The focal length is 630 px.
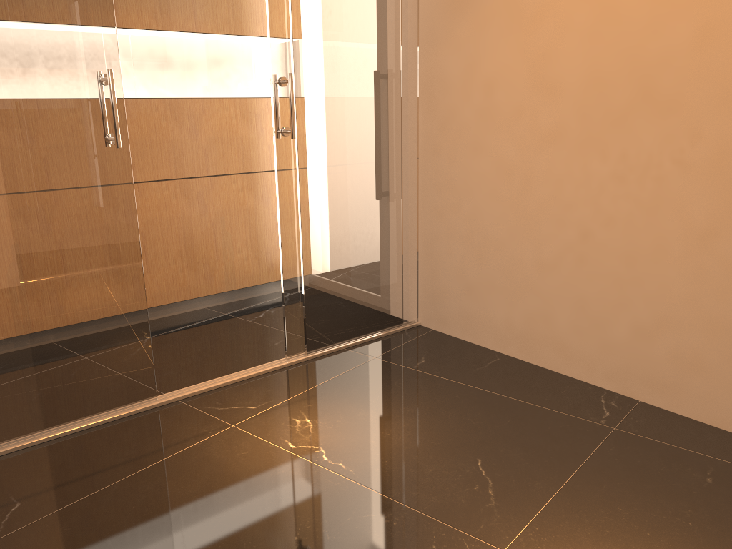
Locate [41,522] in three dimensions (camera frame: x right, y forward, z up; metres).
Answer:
(-1.12, 2.18, -0.85)

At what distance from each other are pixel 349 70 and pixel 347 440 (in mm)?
1929

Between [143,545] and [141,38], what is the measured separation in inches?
119

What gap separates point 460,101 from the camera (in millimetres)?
3511

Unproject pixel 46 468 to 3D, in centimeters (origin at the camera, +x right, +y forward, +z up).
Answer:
(-127, 251, -77)

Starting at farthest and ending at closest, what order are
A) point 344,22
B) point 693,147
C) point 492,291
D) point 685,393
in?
point 492,291, point 344,22, point 685,393, point 693,147

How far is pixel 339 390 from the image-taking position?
316cm

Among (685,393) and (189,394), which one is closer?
(685,393)

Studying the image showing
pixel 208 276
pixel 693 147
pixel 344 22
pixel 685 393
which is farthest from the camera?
pixel 208 276

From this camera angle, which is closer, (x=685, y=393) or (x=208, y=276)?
(x=685, y=393)

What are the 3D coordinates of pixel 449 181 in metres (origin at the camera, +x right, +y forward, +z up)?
(0.49, 3.67, 0.54)

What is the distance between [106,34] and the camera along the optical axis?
103 inches

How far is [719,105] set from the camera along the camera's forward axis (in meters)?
2.50

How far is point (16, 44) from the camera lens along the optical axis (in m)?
2.42

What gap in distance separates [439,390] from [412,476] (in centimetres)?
77

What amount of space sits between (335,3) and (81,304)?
1932mm

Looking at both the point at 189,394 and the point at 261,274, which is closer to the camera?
the point at 189,394

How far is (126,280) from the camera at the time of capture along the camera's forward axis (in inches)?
113

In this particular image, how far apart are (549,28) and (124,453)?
270cm

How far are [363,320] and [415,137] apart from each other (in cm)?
113

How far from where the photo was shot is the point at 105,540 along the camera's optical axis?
2.08 m

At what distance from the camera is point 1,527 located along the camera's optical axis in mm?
2159

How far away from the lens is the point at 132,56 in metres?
3.86
